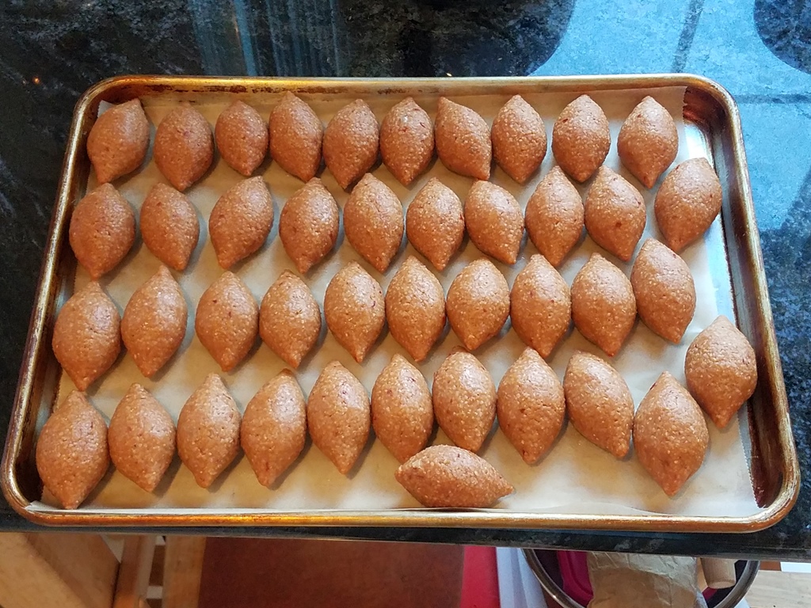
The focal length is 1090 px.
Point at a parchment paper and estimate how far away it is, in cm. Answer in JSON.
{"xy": [375, 472], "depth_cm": 62.6}
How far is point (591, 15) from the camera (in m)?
0.832
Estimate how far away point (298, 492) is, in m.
0.621
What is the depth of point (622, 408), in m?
0.620
